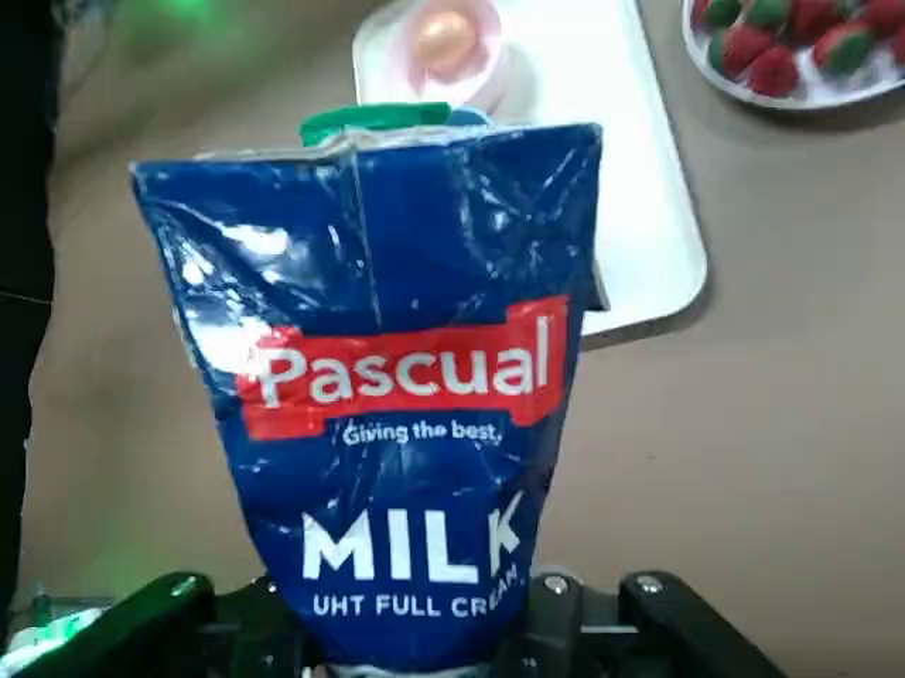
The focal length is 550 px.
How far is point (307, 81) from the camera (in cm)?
59.8
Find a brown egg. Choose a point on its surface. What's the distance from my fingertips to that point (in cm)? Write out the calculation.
Where the fingertips would meet: pixel (424, 532), depth ~ 15.6 cm
Brown egg: pixel (447, 38), depth ~ 48.4 cm
Ahead = object depth - fingertip depth = 48.4 - 15.6 = 32.8 cm
Right of the fingertips ~ 0.2 cm
Down from the fingertips ~ -32.4 cm
Distance = sqrt(ahead**2 + right**2 + down**2) = sqrt(32.8**2 + 0.2**2 + (-32.4)**2) = 46.1 cm
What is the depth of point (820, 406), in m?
0.339
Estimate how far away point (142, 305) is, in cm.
66.9
